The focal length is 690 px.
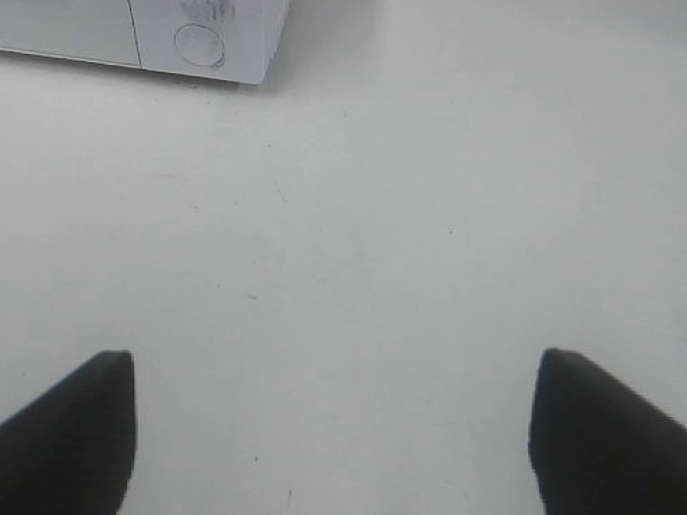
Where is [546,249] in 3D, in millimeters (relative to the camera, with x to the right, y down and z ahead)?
(135, -6, 461)

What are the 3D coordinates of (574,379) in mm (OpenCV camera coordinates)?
(35, 18, 106)

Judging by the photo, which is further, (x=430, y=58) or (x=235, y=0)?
(x=430, y=58)

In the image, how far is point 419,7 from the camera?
2.027ft

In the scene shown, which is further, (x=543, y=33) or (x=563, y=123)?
(x=543, y=33)

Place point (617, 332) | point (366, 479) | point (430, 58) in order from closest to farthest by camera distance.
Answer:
point (366, 479) → point (617, 332) → point (430, 58)

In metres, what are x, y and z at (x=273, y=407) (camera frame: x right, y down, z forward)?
(-0.038, 0.082, 0.380)

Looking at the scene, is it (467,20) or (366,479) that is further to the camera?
(467,20)

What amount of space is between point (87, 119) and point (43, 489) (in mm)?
461

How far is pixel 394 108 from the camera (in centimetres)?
53.3

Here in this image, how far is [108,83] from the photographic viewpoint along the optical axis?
1.722 ft

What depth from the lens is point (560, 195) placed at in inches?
19.38

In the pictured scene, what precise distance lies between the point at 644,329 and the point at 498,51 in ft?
0.908

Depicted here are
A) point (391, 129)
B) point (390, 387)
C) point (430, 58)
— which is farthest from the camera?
point (430, 58)

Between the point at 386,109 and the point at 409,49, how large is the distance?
8.3cm

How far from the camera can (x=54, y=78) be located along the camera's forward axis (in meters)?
0.525

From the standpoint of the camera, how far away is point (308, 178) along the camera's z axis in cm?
48.1

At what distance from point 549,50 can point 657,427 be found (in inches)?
22.01

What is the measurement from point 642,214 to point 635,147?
71 mm

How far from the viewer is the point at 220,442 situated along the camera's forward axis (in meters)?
0.368

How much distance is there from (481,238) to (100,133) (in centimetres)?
28.0

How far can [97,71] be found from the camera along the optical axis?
533mm

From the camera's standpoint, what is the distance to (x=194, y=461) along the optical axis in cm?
36.1
